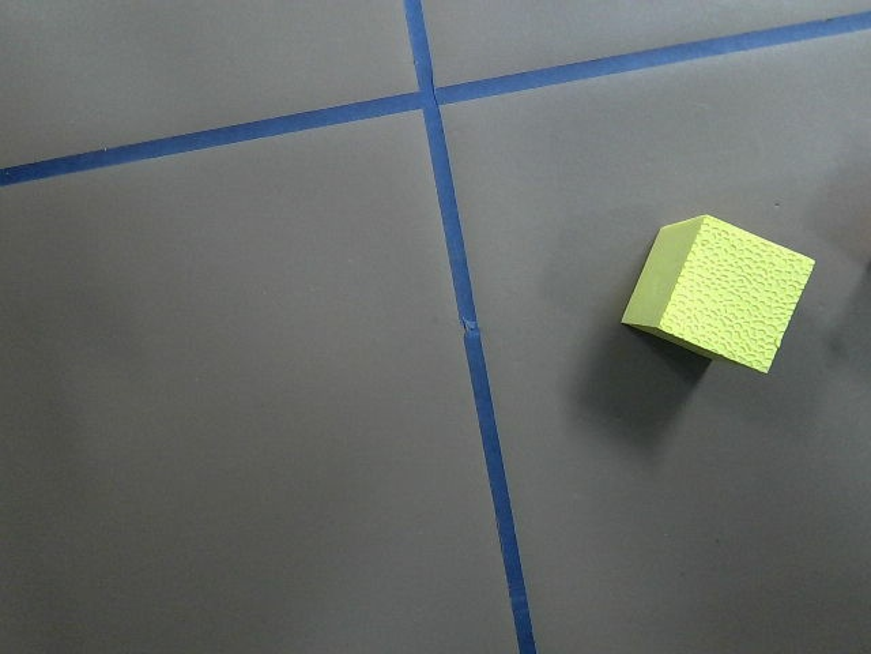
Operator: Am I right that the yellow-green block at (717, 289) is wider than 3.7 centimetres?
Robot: Yes.
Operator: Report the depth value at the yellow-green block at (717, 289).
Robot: Estimated at 31.1 centimetres.
